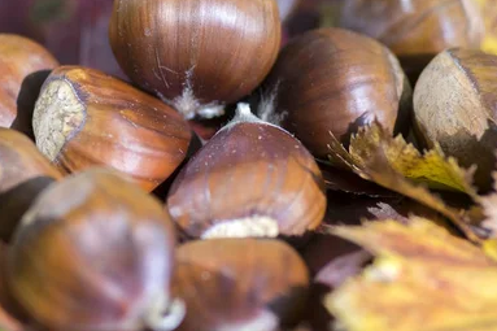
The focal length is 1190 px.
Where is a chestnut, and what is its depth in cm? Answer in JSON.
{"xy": [95, 258], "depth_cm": 18.3}
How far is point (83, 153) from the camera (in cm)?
21.5
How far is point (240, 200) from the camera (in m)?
0.21
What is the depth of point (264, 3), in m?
0.23
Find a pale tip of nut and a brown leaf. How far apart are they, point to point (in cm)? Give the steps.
Pale tip of nut: pixel (57, 117), depth ≈ 21.9 cm
Brown leaf: pixel (395, 179), depth ≈ 20.6 cm
Difference across the image ≈ 6.1 cm
Depth difference = 21.9 - 20.6 = 1.3 cm
Total distance = sqrt(difference across the image^2 + depth difference^2) = sqrt(6.1^2 + 1.3^2) = 6.2 cm
